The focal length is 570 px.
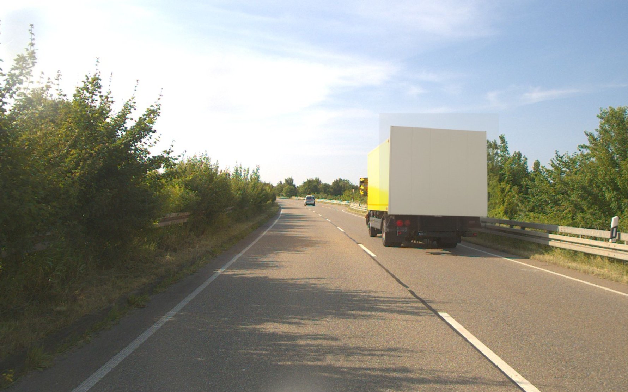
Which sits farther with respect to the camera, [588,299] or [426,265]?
[426,265]

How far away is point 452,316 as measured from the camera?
764cm

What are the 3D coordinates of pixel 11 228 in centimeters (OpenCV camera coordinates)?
(-298, 30, 562)

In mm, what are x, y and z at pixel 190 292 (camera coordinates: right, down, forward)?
(-2020, 1510, 9336)

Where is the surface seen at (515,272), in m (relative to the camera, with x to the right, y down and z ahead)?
(4.40, 1.60, 12.42)

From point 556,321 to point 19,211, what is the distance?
6432 millimetres

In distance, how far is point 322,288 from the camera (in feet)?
32.1

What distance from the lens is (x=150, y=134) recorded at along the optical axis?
8830 mm

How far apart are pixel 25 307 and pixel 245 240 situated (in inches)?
567

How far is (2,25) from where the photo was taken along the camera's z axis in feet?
16.9

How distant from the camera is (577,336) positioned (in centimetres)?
662

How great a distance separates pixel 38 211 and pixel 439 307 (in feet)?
17.7

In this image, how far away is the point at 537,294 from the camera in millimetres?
9593

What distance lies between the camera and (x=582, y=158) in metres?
20.6

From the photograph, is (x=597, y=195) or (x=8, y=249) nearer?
(x=8, y=249)

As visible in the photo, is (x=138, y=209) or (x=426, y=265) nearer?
(x=138, y=209)

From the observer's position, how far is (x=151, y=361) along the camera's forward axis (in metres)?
5.33

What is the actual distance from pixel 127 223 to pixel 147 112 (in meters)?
1.87

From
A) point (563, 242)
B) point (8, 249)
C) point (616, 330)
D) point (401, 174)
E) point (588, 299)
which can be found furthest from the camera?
point (401, 174)

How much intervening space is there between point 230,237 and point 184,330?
1270 cm

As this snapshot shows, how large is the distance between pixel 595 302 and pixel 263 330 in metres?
5.52

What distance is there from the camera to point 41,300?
7122mm

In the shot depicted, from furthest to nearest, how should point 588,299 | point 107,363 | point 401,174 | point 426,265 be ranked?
point 401,174 > point 426,265 > point 588,299 > point 107,363
